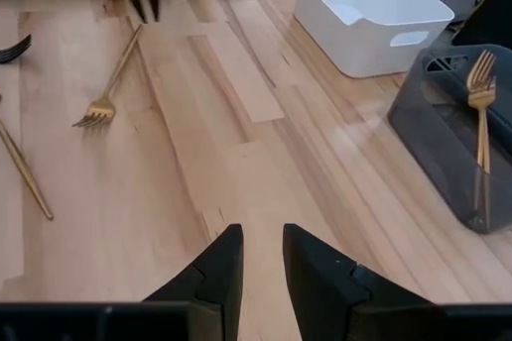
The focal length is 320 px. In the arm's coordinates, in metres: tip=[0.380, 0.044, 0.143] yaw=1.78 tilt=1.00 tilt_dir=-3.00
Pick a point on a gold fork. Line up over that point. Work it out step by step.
Gold fork: pixel (480, 80)
Spot straight below the gripper: (228, 333)
Gap right in the picture ≈ 0.281 m
Gap up in the picture ≈ 0.264 m
Picture right, in the arm's axes = (cos(yaw), sin(yaw)) = (cos(1.78), sin(1.78)) = (-0.208, 0.978)
Picture up, in the arm's axes = (-sin(yaw), cos(yaw)) = (-0.978, -0.208)
Move = gap right × picture right + gap up × picture up = 0.281 × (-0.208, 0.978) + 0.264 × (-0.978, -0.208) = (-0.317, 0.220) m
Goal = tip + move = (0.380, 0.044) + (-0.317, 0.220) = (0.063, 0.264) m
Length of the move = √((-0.317)² + 0.220²) = 0.386 m
Lined up to begin with (within 0.02 m)? 0.386 ≥ 0.02, so no
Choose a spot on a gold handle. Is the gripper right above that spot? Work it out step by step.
Gold handle: pixel (15, 153)
Spot straight below the gripper: (228, 333)
Gap right in the picture ≈ -0.199 m
Gap up in the picture ≈ 0.142 m
Picture right, in the arm's axes = (cos(yaw), sin(yaw)) = (cos(1.78), sin(1.78)) = (-0.208, 0.978)
Picture up, in the arm's axes = (-sin(yaw), cos(yaw)) = (-0.978, -0.208)
Move = gap right × picture right + gap up × picture up = -0.199 × (-0.208, 0.978) + 0.142 × (-0.978, -0.208) = (-0.097, -0.224) m
Goal = tip + move = (0.380, 0.044) + (-0.097, -0.224) = (0.283, -0.180) m
Length of the move = √((-0.097)² + (-0.224)²) = 0.244 m
Lined up (within 0.02 m)? 0.244 ≥ 0.02, so no
